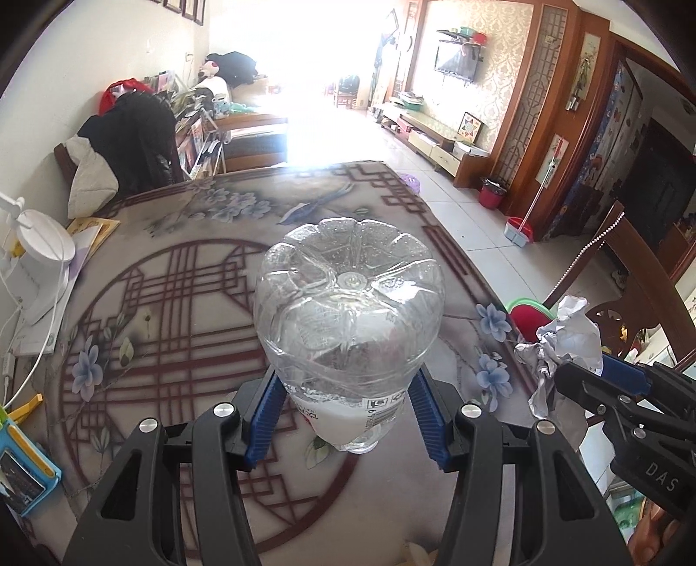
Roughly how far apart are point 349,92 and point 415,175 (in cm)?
284.2

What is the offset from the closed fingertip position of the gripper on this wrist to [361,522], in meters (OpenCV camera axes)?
(0.012, 0.173, 0.046)

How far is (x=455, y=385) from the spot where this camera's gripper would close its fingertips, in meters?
0.203

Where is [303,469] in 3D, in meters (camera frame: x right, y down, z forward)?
(-0.041, 0.161, 0.206)

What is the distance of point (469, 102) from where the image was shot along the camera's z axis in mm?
2106

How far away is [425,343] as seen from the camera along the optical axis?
8.2 cm

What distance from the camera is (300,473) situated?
202 mm

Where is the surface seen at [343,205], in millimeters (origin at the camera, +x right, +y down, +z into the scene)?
(-8, -160, 470)

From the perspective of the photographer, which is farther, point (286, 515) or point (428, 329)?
point (286, 515)

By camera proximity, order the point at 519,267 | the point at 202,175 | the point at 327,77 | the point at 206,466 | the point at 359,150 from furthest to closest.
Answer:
the point at 327,77, the point at 359,150, the point at 519,267, the point at 202,175, the point at 206,466

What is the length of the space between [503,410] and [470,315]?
140mm

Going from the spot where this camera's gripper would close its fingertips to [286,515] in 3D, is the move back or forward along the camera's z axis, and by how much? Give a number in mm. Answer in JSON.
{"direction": "forward", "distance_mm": 43}

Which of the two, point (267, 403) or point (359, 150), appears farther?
point (359, 150)

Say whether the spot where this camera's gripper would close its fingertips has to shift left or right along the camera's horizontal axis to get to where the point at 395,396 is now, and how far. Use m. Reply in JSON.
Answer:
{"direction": "right", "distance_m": 0.018}

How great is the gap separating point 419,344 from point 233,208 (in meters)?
0.455

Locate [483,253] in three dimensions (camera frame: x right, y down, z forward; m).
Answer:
(0.934, -0.279, 1.670)

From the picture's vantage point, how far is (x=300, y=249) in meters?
0.091

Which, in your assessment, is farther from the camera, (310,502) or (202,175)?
(202,175)

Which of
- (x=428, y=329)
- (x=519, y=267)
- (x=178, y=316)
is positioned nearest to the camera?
(x=428, y=329)

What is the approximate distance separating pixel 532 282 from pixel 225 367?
6.345 ft

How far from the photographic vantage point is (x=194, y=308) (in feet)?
0.979

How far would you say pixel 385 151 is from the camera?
8.610 ft

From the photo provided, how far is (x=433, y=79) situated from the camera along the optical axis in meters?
2.427

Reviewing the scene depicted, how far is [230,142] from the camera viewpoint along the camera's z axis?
154.6cm

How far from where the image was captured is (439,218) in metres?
1.854

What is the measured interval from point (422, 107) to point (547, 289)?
9.190ft

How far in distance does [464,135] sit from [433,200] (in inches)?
44.41
